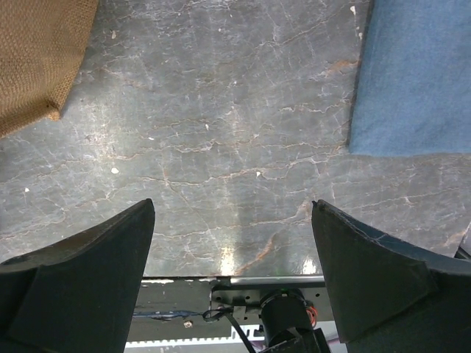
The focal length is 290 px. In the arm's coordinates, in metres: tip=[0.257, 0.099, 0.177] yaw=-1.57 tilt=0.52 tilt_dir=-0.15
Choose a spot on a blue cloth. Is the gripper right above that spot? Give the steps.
Blue cloth: at (413, 107)
Going straight down, the gripper lands at: (218, 135)
Error right in the image ≈ 0.195 m
Error up in the image ≈ 0.032 m
Image right, in the arm's axes = (cos(yaw), sin(yaw)) = (cos(-1.57), sin(-1.57)) = (0.001, -1.000)
Image up, in the arm's axes = (-sin(yaw), cos(yaw)) = (1.000, 0.001)
Move = error right · image right + error up · image up = 0.195 · (0.001, -1.000) + 0.032 · (1.000, 0.001) = (0.032, -0.195) m
New position = tip + move = (0.257, 0.099) + (0.032, -0.195) = (0.289, -0.096) m
Length of the move = √(0.032² + (-0.195)²) = 0.198 m
Lined up (within 0.02 m)? 0.198 ≥ 0.02, so no
